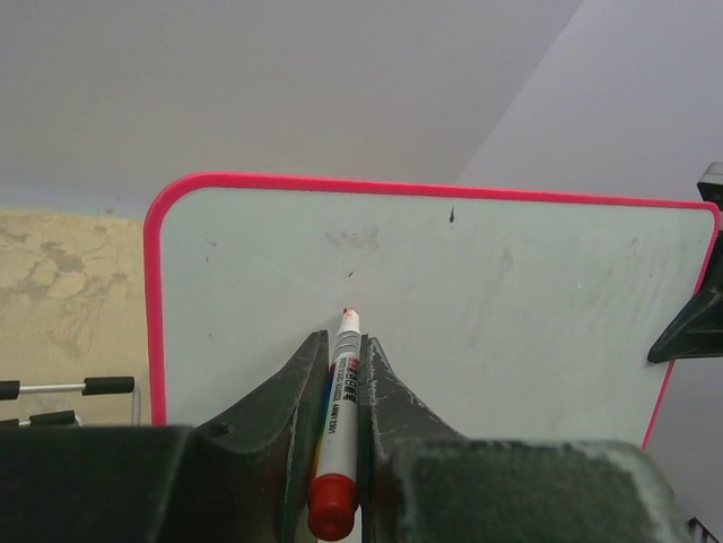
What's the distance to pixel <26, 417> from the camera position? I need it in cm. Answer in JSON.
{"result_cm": 30.5}

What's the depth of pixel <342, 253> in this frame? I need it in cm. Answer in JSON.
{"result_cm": 20.4}

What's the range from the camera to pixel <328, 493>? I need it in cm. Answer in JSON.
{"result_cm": 8.3}

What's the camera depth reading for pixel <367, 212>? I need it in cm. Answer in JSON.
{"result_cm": 20.5}

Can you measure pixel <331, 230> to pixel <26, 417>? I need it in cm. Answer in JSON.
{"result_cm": 27.5}

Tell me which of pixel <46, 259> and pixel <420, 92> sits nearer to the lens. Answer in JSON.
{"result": "pixel <46, 259>"}

